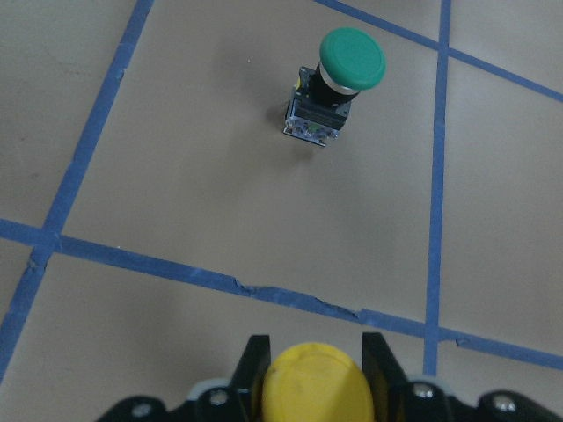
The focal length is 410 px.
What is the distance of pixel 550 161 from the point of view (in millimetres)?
345

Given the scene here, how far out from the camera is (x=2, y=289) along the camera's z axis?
8.18 inches

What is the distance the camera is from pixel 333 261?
0.263 meters

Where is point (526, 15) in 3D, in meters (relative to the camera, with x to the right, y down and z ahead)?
(0.237, -0.191, 0.395)

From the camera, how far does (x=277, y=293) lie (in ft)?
0.809

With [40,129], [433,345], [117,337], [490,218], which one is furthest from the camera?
[490,218]

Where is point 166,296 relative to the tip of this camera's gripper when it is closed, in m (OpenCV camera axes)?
(-0.077, -0.010, 0.069)

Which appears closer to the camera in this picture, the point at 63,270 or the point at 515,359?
the point at 63,270

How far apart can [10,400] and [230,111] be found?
7.94 inches

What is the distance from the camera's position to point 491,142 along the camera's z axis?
0.331 m

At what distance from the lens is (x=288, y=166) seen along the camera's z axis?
0.274 metres

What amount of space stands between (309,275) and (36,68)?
0.209 metres

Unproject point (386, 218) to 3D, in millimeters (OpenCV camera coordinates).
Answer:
(71, 5, 283)

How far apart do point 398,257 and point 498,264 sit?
3.21 inches

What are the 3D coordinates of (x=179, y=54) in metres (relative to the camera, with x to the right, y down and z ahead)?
(-0.070, -0.106, 0.277)

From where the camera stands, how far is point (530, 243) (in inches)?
12.29

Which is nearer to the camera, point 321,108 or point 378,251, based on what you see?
point 321,108

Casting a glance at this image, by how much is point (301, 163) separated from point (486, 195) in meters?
0.150

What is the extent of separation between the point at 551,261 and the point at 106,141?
329mm

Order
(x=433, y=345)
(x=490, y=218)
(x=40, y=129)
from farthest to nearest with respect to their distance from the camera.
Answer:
(x=490, y=218) → (x=433, y=345) → (x=40, y=129)

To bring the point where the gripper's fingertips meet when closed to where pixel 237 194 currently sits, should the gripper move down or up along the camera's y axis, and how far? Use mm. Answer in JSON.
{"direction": "up", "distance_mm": 68}

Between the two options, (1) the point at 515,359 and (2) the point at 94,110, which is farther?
(1) the point at 515,359

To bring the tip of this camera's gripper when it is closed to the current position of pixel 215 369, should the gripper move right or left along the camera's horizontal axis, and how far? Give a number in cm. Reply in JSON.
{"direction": "left", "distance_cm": 4.9}

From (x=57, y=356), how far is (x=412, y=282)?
0.213 meters

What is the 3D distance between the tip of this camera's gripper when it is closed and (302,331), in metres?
0.085

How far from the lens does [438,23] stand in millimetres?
357

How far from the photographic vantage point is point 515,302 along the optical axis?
29.2 cm
